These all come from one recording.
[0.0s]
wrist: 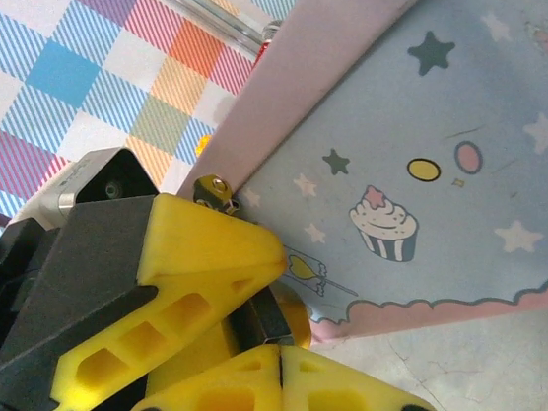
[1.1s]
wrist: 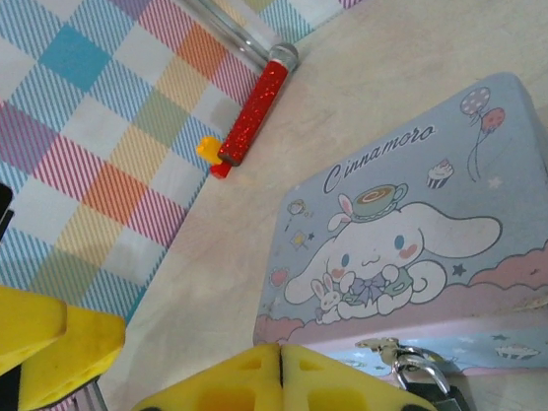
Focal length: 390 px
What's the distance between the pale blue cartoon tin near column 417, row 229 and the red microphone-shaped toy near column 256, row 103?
495 millimeters.
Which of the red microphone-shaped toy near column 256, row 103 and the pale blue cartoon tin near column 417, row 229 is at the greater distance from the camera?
The red microphone-shaped toy.
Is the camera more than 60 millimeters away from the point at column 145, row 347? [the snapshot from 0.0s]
Yes.
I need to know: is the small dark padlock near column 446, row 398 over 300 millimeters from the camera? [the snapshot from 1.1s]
No.
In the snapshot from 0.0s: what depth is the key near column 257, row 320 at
100 millimeters.
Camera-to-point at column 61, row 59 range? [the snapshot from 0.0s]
659 millimeters.
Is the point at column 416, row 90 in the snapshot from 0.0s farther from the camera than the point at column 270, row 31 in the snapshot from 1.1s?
No.
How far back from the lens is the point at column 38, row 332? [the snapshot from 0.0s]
80 millimeters.
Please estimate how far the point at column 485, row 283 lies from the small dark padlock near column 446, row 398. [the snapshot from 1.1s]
69 millimeters.
